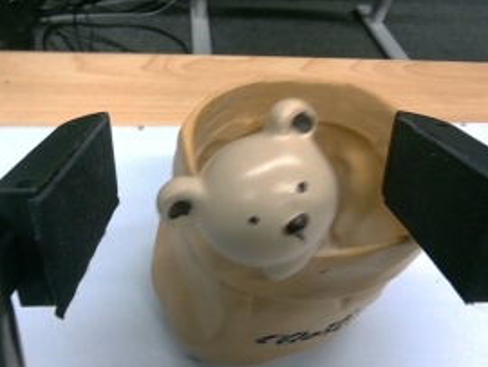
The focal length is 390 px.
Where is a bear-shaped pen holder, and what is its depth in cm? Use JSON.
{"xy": [284, 243], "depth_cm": 6.7}
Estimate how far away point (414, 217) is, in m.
0.094
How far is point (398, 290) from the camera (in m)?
0.168
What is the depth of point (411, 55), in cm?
152.8
